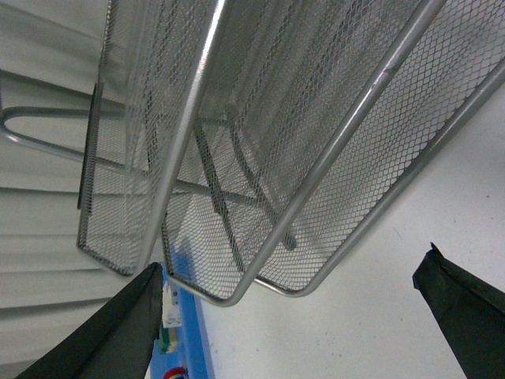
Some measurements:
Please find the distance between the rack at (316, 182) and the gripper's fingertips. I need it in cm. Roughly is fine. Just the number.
6

